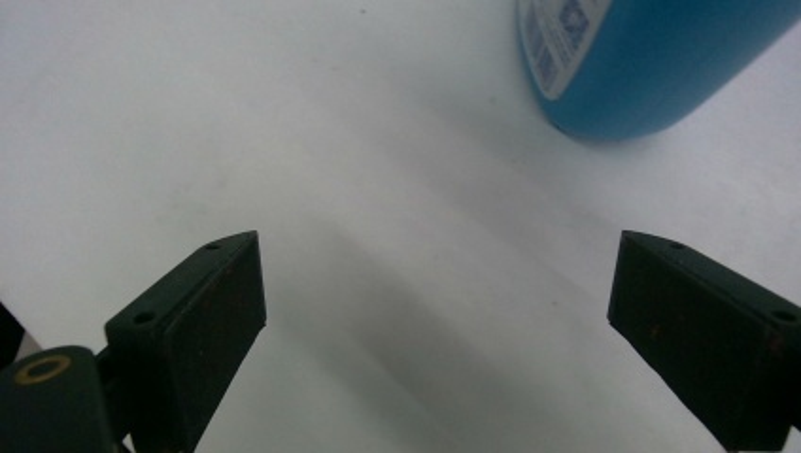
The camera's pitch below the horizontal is 77°.
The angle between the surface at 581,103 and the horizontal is 90°.
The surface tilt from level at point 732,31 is 86°.
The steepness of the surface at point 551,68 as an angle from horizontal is 88°.
